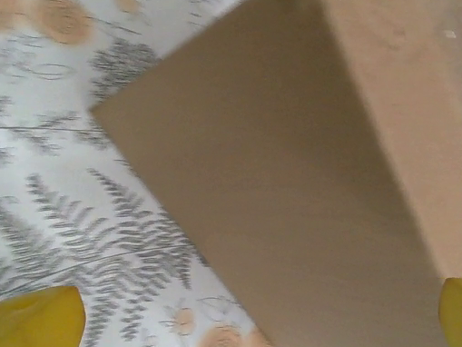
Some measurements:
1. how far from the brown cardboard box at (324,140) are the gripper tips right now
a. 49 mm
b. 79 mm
a. 49 mm
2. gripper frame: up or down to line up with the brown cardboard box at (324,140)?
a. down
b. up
b. up
